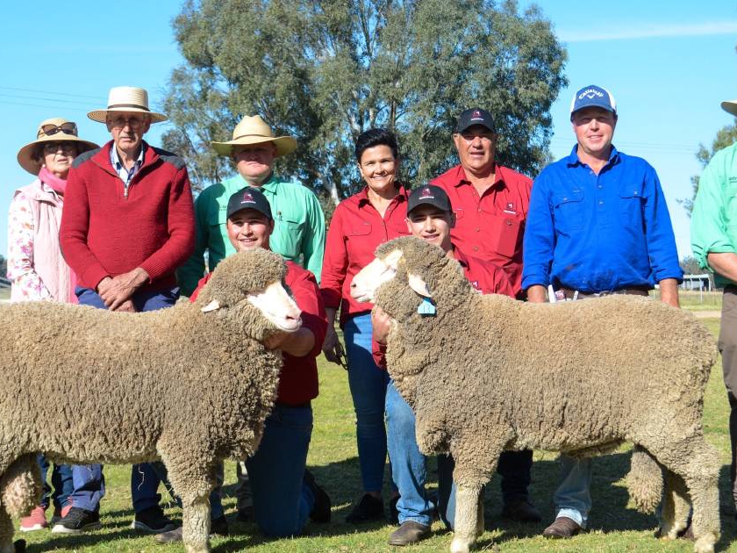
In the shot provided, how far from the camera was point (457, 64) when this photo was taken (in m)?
29.0

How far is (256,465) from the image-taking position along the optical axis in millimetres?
5678

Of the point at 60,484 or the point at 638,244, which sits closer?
the point at 638,244

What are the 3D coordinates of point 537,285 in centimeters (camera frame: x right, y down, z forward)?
(112, 6, 544)

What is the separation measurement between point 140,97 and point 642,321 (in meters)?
3.72

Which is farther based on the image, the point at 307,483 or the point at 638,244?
the point at 307,483

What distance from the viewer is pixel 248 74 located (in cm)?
3087

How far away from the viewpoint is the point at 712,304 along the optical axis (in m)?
45.6

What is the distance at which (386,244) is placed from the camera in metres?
4.81

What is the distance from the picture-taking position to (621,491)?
669 cm

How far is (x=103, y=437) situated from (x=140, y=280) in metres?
1.17

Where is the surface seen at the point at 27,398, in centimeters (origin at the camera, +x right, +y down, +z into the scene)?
(-187, 67, 467)

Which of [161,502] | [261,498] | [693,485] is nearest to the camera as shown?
[693,485]

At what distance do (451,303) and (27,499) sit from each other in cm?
265

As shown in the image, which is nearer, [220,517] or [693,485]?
[693,485]

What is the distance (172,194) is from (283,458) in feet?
6.44

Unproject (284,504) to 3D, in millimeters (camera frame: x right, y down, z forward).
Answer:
(-559, 1525, 5580)

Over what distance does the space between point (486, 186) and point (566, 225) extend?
0.72 m

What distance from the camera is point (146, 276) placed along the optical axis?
553cm

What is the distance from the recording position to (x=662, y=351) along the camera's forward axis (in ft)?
15.0

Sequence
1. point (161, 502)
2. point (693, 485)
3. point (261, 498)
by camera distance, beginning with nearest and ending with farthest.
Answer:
point (693, 485) → point (261, 498) → point (161, 502)

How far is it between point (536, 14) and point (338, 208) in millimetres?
27645

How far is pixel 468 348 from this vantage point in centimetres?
475
